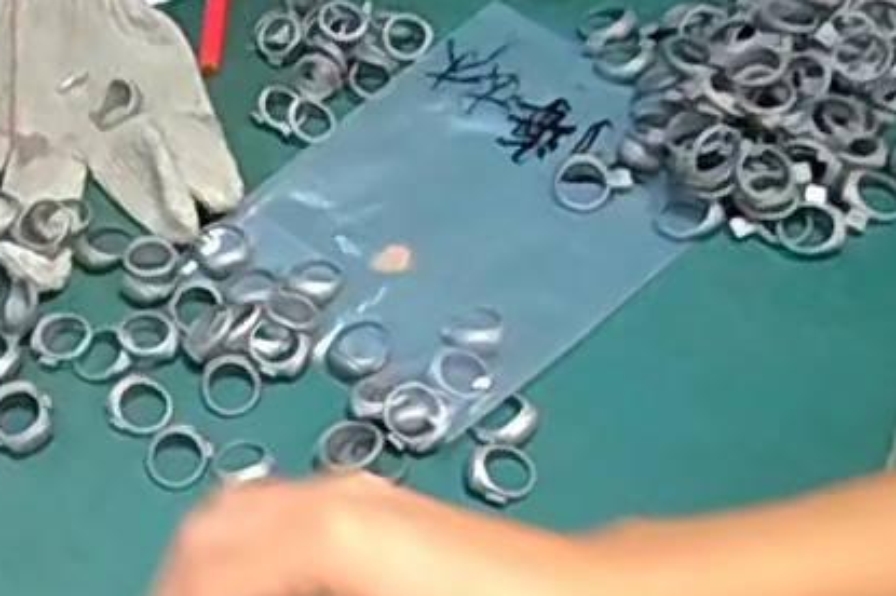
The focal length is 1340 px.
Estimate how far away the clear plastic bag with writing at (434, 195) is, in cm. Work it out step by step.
Opposite edges: (322, 349), (628, 91)
Actual size ~ 15.8 cm
Size in pixels = sqrt((628 - 322)**2 + (349 - 91)**2) = 400 px
Distance = focal length * actual size / size in pixels = 1340 * 15.8 / 400 = 52.9 cm
